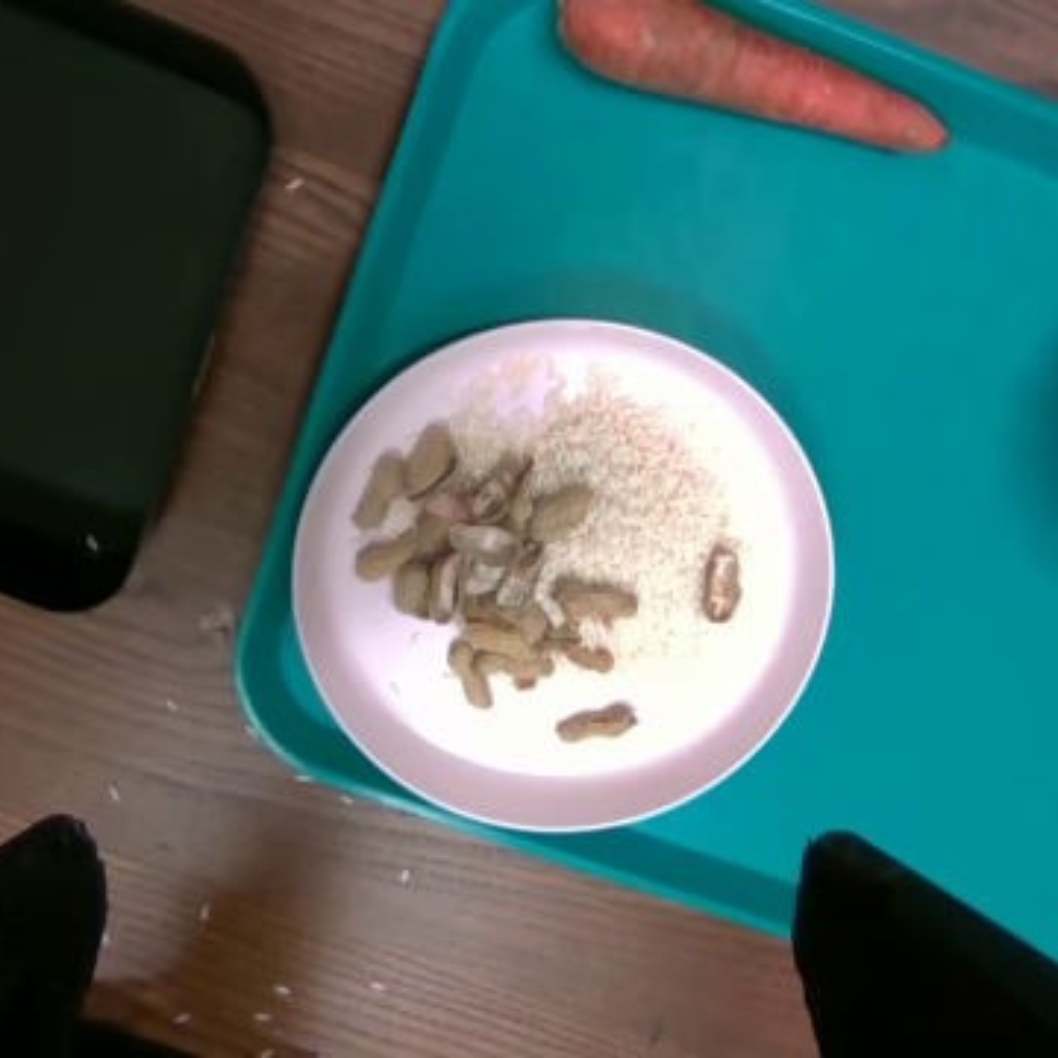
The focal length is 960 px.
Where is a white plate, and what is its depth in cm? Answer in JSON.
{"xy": [471, 759], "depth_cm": 36.4}
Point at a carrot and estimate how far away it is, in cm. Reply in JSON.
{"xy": [662, 45], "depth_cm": 27.9}
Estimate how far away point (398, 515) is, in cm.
33.9
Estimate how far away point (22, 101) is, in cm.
31.1
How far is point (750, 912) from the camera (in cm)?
37.5
